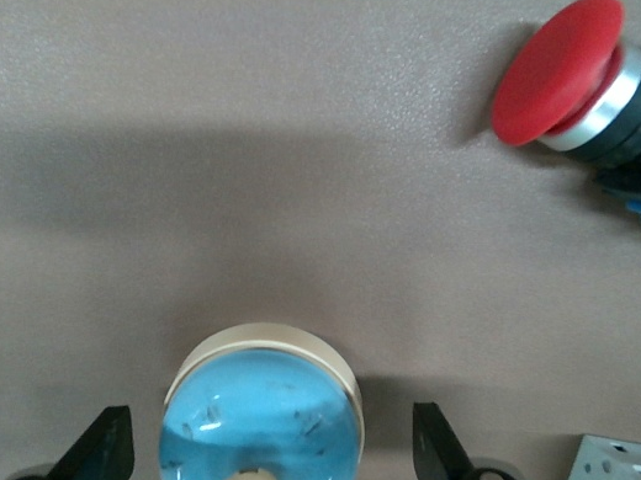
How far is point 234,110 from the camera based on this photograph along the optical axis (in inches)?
5.44

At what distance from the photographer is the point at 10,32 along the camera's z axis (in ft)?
0.435

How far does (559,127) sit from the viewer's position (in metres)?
0.117

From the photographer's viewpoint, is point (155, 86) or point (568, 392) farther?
point (568, 392)

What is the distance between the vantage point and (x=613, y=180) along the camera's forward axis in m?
0.132

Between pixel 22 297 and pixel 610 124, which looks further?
pixel 22 297

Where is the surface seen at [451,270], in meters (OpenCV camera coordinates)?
(0.041, 0.009, 0.149)

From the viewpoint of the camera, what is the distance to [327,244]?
0.147 meters

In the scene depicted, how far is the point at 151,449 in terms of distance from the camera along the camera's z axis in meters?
0.162

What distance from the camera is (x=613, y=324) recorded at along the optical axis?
6.05 inches

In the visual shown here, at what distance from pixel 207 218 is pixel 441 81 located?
8.0 cm

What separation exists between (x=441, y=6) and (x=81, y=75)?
0.104m

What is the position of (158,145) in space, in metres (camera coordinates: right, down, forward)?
(-0.048, -0.028, 0.140)

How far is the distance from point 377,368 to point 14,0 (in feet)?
0.507

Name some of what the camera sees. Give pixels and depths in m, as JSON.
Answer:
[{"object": "blue bell", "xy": [261, 428], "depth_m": 0.123}, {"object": "red push button", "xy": [572, 83], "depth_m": 0.107}]

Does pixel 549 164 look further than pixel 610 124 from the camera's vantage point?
Yes

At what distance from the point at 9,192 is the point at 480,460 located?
17.3 centimetres

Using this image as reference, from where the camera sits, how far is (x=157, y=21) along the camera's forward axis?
133 mm
